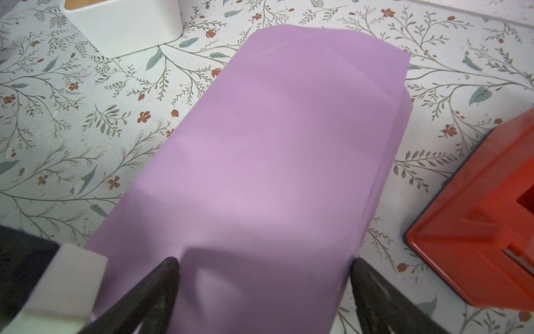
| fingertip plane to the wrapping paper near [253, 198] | 21 millimetres |
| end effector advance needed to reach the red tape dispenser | 22 millimetres |
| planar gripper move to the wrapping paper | left: 7 millimetres, then up: 26 millimetres |
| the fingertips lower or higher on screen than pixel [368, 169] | lower |
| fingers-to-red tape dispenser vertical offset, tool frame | up: 2 millimetres |
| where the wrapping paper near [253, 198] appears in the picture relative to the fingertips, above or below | above |
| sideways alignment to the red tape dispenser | right: 124 millimetres |
